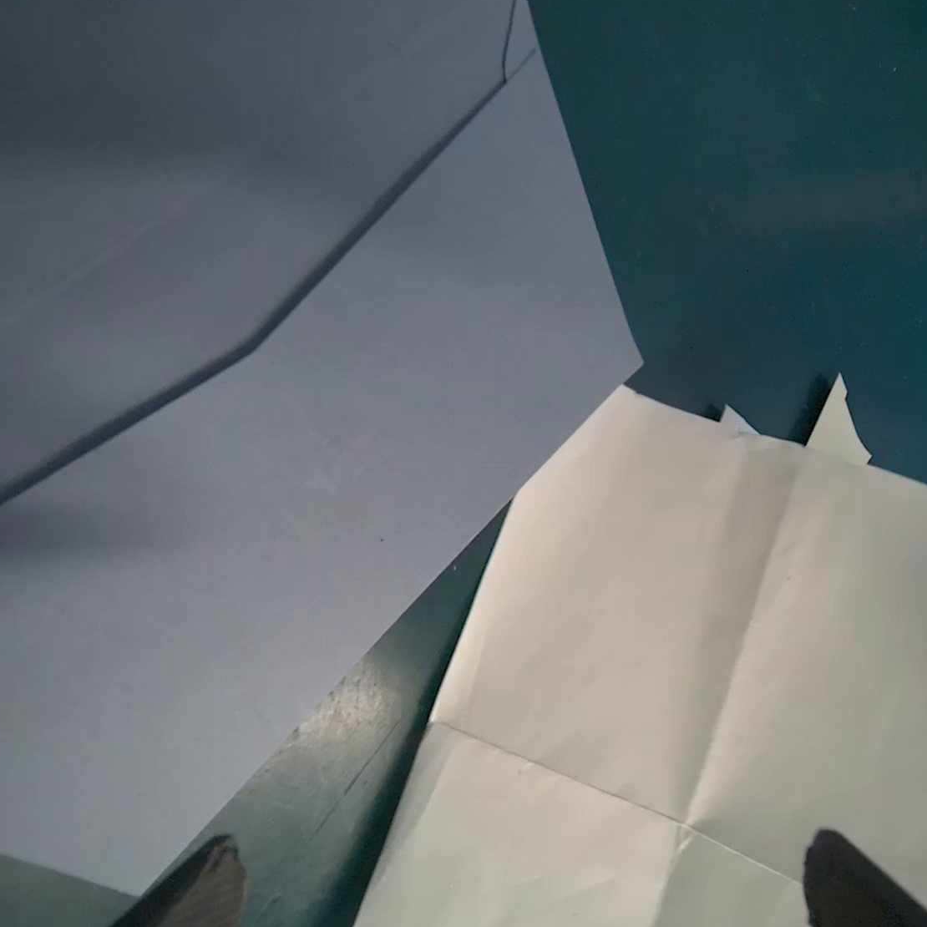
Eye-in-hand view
left-right and up-down from the gripper axis to the grey sheet at (53, 688)	10.5cm left, then 0.1cm up
sideways alignment to the paper at (771, 643)	8.1cm right
the grey sheet at (53, 688) ahead of fingertips along the gripper's pointing direction	3.3cm
sensor-to-paper at (771, 643) distance	18.5cm
